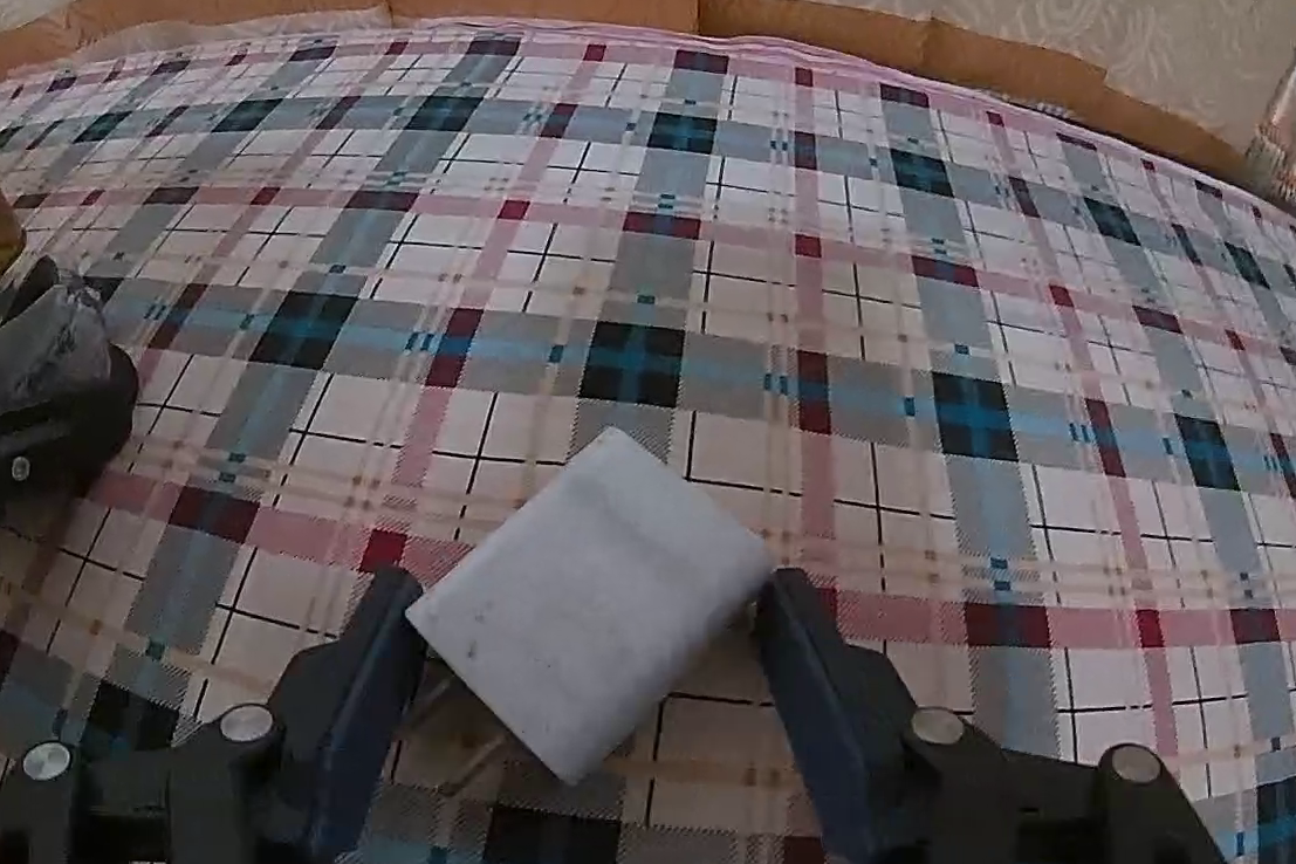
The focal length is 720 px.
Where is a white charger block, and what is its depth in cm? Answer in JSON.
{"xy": [575, 617], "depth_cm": 10.3}
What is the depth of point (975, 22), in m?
0.25
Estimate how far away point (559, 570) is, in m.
0.11
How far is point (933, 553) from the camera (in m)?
0.13
